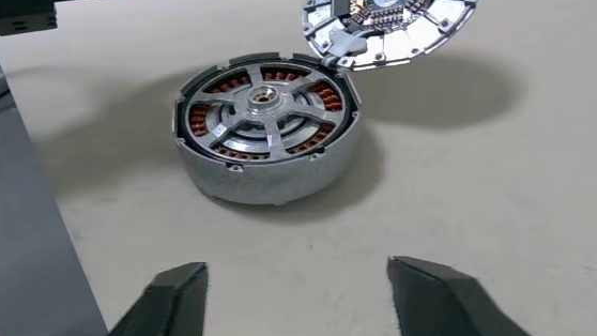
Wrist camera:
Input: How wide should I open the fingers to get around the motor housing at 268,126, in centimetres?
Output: 8.6 cm
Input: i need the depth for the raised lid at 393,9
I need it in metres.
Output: 0.198 m
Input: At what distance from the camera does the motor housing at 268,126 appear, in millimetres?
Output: 189 mm
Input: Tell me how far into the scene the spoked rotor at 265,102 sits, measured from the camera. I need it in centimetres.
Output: 19.6 cm
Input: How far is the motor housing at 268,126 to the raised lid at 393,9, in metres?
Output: 0.084 m
